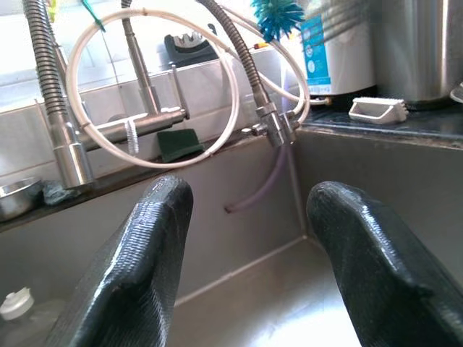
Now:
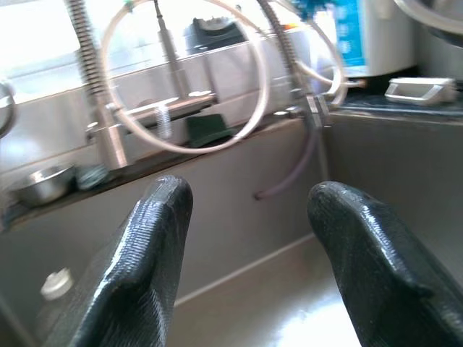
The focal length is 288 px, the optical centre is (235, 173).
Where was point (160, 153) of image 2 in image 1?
[129, 168]
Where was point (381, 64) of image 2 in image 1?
[344, 84]
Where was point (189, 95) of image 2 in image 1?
[160, 110]
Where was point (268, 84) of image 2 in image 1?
[239, 101]
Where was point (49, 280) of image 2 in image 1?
[8, 300]
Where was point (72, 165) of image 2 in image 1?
[38, 180]
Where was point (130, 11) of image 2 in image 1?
[101, 28]
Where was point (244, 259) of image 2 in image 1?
[216, 273]
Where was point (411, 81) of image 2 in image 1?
[370, 101]
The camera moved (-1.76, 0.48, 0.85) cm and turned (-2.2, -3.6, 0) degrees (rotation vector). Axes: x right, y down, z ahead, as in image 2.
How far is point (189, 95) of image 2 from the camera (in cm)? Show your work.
Same point in image 1: (160, 110)
Lens distortion: small
Without the rotation = (160, 110) rotated by (2.2, 3.6, 0) degrees = (178, 99)
Shift in x = 178 − 189 = -11 px
Pixels from centre = 178 − 235 = -57 px
Depth = (focal length × move right − pixels from centre × move ahead) ÷ shift = (288 × (-1.76) − (-57) × 0.85) ÷ (-11) = (-506.88 − (-48.45)) ÷ (-11) = -458.43 ÷ (-11) = 41.7 cm
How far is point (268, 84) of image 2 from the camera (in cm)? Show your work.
Same point in image 1: (239, 101)
Lens distortion: small
Without the rotation = (239, 101) rotated by (2.2, 3.6, 0) degrees = (257, 89)
Shift in x = 257 − 268 = -11 px
Pixels from centre = 257 − 235 = 22 px
Depth = (focal length × move right − pixels from centre × move ahead) ÷ shift = (288 × (-1.76) − 22 × 0.85) ÷ (-11) = (-506.88 − 18.7) ÷ (-11) = -525.58 ÷ (-11) = 47.8 cm
